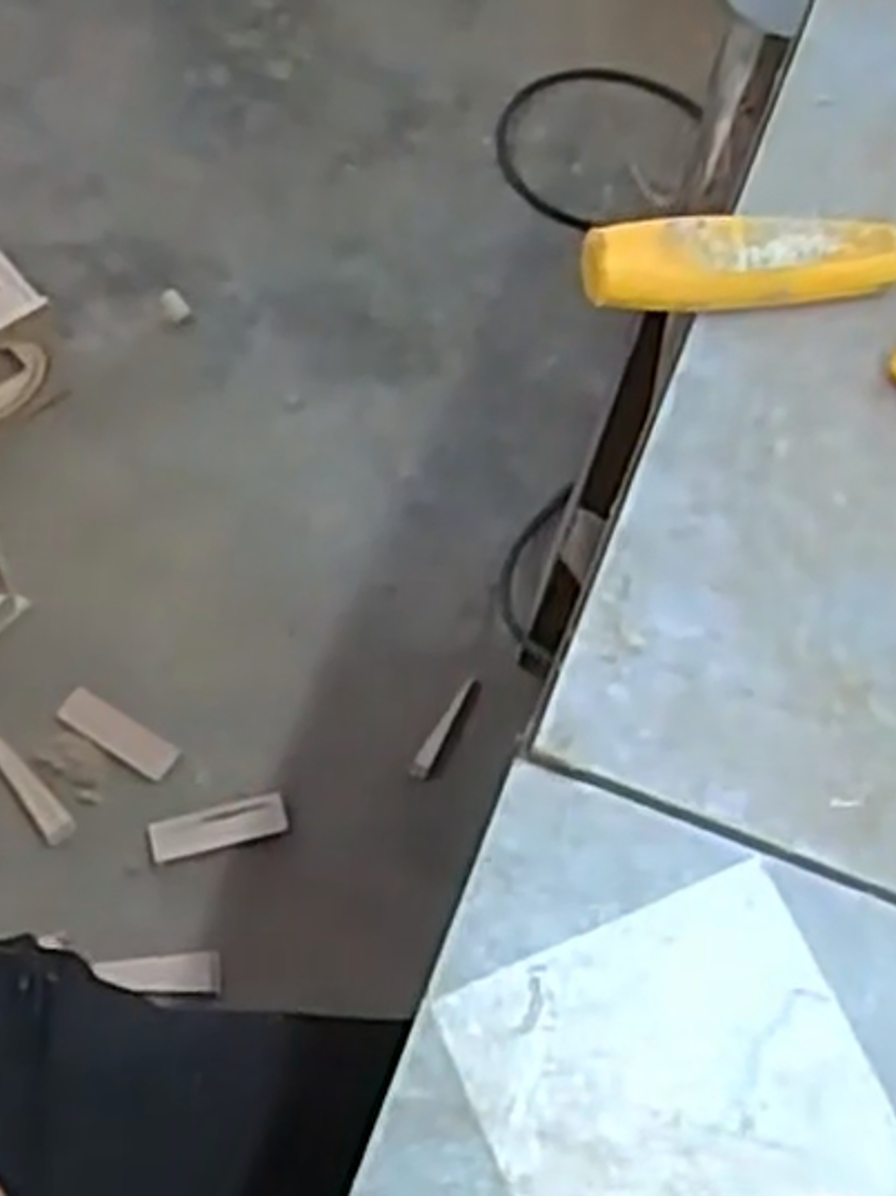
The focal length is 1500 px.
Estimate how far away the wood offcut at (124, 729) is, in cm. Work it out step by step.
Edges: (63, 700), (171, 769)
True size ≈ 9.9 cm
Size in the image = √((171 − 63)² + (769 − 700)²) = 128 px
Depth = focal length × true size ÷ size in the image = 1500 × 9.9 ÷ 128 = 116.0 cm
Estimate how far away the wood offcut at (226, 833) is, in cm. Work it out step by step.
Edges: (148, 846), (286, 810)
True size ≈ 10.7 cm
Size in the image = √((286 − 148)² + (846 − 810)²) = 143 px
Depth = focal length × true size ÷ size in the image = 1500 × 10.7 ÷ 143 = 112.2 cm
